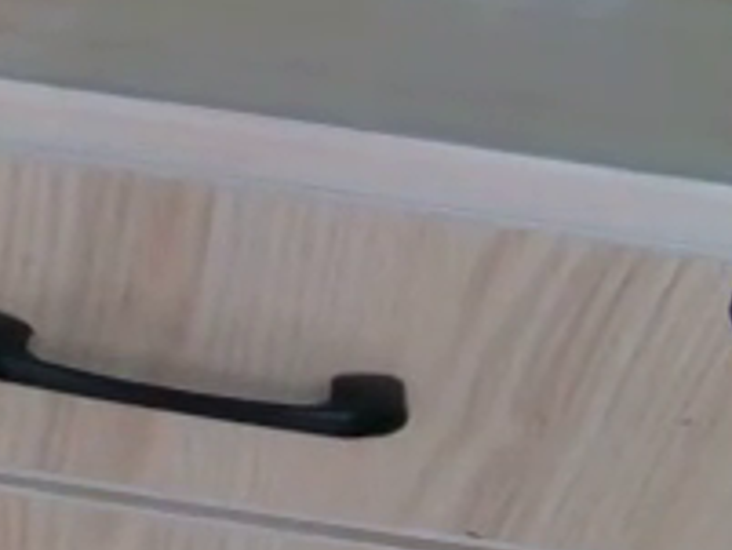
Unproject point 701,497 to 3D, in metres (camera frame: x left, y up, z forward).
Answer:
(-0.088, -0.060, 0.335)

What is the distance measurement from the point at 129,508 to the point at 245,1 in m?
0.14

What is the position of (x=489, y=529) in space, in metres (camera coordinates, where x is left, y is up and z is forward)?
(-0.034, -0.072, 0.344)

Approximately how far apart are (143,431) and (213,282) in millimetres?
57

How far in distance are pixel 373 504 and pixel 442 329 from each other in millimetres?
67

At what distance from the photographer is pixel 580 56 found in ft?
1.09

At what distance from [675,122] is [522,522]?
0.12m

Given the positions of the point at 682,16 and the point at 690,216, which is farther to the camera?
the point at 682,16

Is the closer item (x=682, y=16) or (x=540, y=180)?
(x=540, y=180)

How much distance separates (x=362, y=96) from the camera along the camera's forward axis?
0.30 meters

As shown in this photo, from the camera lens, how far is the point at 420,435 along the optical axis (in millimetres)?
319

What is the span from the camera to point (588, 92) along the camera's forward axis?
31.8cm

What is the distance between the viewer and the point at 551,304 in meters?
0.29

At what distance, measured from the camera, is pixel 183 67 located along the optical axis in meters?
0.30

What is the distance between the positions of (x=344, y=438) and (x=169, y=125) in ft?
0.30

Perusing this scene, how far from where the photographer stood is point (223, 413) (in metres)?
0.30

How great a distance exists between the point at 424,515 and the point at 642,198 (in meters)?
0.11

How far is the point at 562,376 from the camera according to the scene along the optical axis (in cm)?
30.7

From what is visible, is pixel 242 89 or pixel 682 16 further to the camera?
pixel 682 16

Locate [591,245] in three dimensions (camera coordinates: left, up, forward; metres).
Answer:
(-0.051, 0.006, 0.288)

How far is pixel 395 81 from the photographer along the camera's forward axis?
30.7cm
